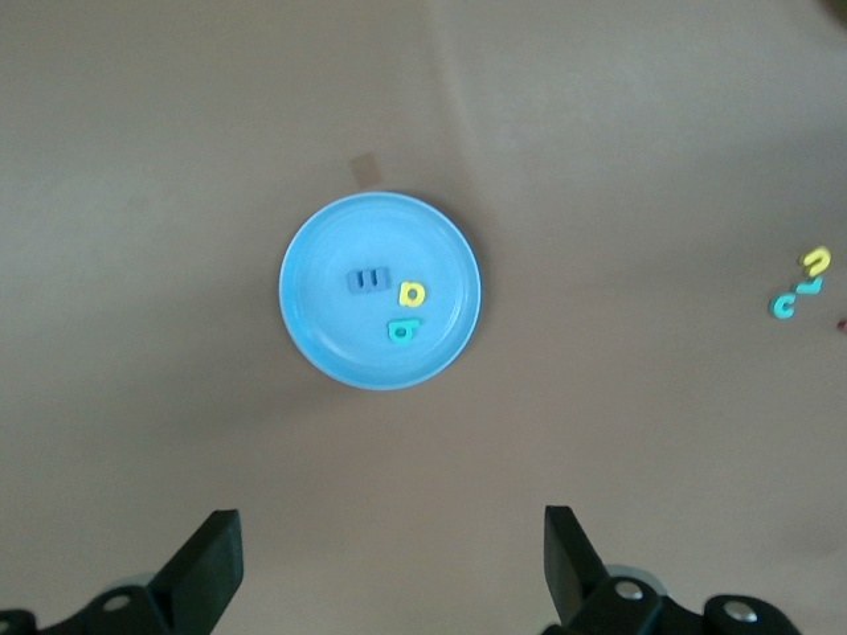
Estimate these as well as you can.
> Hand frame: the blue plate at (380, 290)'s up/down offset from the tool axis?
a. down: 64 millimeters b. up: 64 millimeters
b
> right of the claw: the blue plate?
a. Yes b. No
b
> How far past the fingertips, in the pointing direction, is the blue plate?
a. 149 millimeters b. 361 millimeters c. 232 millimeters
b
